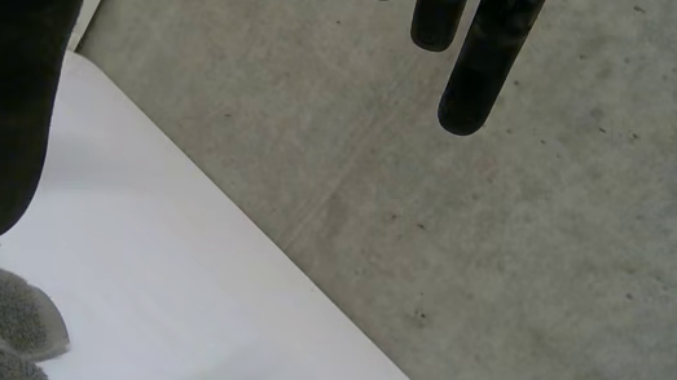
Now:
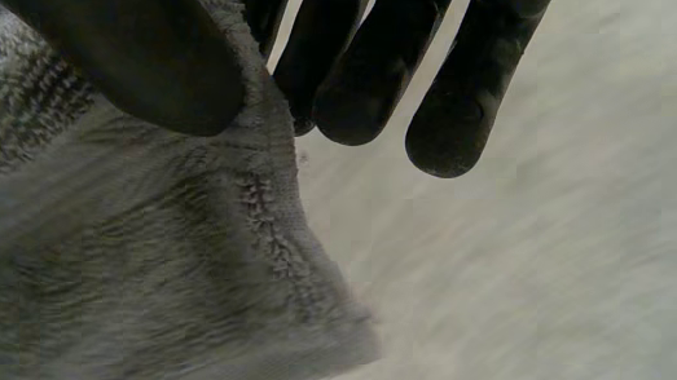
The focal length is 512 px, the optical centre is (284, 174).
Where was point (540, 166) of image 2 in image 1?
[604, 116]
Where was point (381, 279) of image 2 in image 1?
[441, 210]
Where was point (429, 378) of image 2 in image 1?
[476, 298]
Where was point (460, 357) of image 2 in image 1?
[506, 283]
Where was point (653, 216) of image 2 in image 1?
out of view
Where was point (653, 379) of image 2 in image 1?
out of view
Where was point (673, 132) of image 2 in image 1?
out of view
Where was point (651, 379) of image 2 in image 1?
out of view
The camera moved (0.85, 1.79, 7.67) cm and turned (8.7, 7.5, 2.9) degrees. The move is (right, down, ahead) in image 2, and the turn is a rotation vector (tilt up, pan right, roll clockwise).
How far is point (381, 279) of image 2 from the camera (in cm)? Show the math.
Same point in image 1: (441, 210)
Lens distortion: small
Corrected for the turn = (441, 210) rotated by (-8.7, -7.5, -2.9) degrees = (376, 281)
Disparity in x = 376 - 381 = -5 px, too small to triangulate
Depth by eye ~ 59.2 cm
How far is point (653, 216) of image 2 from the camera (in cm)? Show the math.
Same point in image 1: out of view, so can't triangulate
Depth by eye ~ 50.2 cm
